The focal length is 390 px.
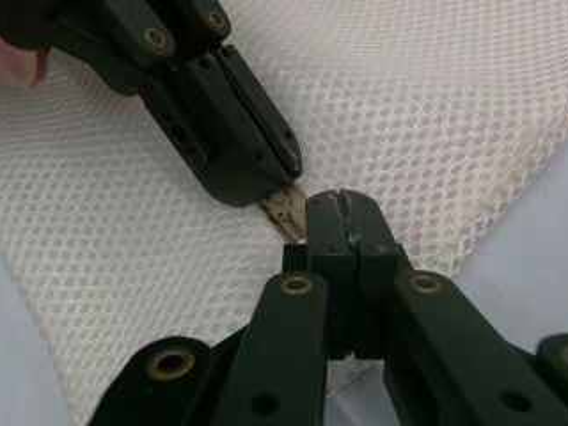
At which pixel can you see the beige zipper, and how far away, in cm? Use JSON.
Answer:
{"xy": [284, 212], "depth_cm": 10.7}

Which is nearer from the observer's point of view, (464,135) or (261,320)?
(261,320)

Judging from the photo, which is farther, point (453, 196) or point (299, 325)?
point (453, 196)

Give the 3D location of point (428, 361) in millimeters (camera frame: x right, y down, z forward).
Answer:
(22, 22, 56)

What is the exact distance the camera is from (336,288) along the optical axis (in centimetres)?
7.7

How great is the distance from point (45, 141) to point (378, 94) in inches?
4.73

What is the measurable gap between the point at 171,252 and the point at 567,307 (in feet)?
0.353

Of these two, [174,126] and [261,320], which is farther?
[174,126]

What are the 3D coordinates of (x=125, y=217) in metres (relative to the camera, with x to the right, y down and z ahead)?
(-0.047, 0.001, 0.119)

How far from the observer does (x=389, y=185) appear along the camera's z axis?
0.105 m

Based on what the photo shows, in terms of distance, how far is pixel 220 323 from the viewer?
90 millimetres

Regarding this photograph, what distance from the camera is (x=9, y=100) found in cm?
16.8

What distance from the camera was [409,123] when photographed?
0.367 ft

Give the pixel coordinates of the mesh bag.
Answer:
(473, 107)

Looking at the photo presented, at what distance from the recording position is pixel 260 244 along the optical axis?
0.101 meters

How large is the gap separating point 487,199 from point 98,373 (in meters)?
0.105

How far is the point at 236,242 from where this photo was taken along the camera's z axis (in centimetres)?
10.3

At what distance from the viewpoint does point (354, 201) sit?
97 millimetres

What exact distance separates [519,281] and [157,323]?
9.7 cm
